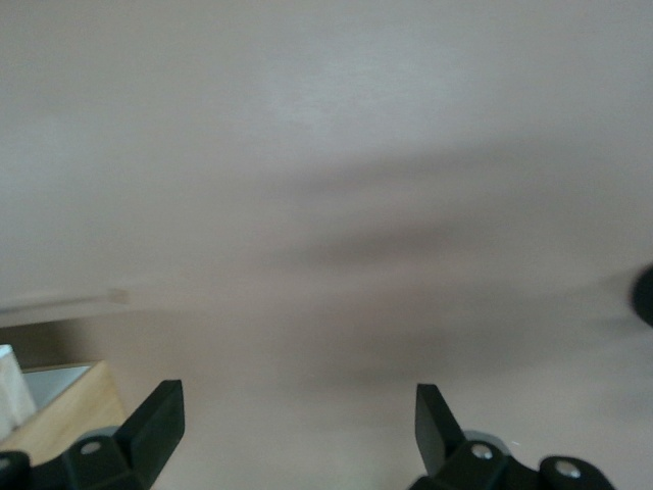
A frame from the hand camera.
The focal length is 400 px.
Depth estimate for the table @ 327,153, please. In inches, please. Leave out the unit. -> 18.8
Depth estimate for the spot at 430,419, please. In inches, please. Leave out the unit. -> 5.0
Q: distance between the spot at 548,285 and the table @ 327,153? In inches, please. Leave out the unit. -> 12.8
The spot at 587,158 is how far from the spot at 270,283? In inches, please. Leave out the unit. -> 16.3
